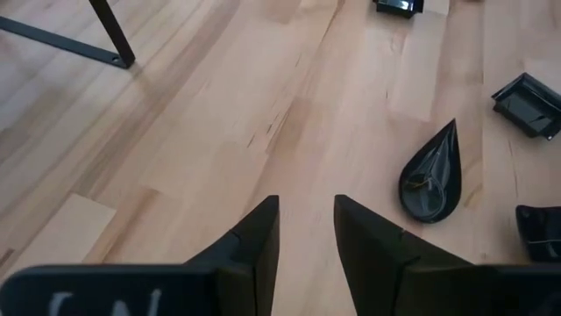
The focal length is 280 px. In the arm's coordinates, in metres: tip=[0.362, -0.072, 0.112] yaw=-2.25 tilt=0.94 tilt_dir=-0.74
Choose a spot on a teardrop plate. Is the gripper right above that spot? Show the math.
Teardrop plate: pixel (431, 175)
Spot straight below the gripper: (283, 273)
Error right in the picture ≈ 0.120 m
Error up in the picture ≈ 0.074 m
Picture right, in the arm's axes = (cos(yaw), sin(yaw)) = (cos(-2.25), sin(-2.25)) = (-0.628, -0.778)
Picture up, in the arm's axes = (-sin(yaw), cos(yaw)) = (0.778, -0.628)
Move = error right · picture right + error up · picture up = 0.120 · (-0.628, -0.778) + 0.074 · (0.778, -0.628) = (-0.018, -0.140) m
Goal = tip + move = (0.362, -0.072) + (-0.018, -0.140) = (0.344, -0.212) m
Distance to move = √((-0.018)² + (-0.140)²) = 0.141 m
Lined up (within 0.02 m)? 0.141 ≥ 0.02, so no
